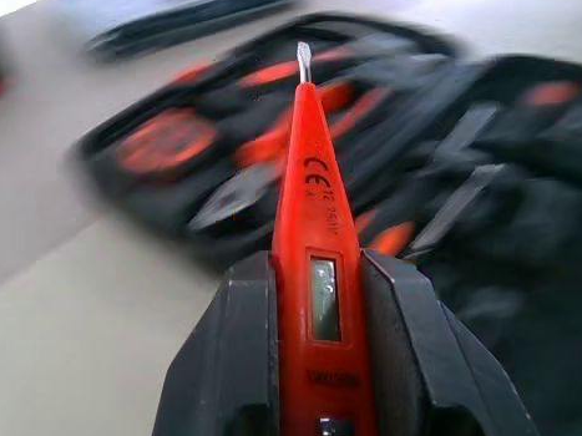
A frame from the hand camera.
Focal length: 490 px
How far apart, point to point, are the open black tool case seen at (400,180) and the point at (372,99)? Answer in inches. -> about 3.0 inches
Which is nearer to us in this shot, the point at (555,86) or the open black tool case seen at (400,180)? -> the open black tool case seen at (400,180)
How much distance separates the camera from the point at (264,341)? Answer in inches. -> about 2.6 inches
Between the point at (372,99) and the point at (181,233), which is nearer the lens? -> the point at (181,233)
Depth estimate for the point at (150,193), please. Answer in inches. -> about 9.7 inches
